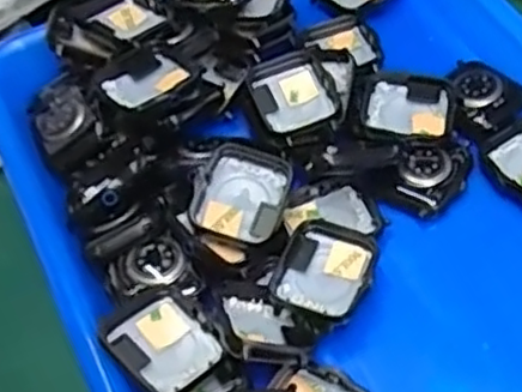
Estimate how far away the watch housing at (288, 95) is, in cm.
37.0
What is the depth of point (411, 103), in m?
0.364
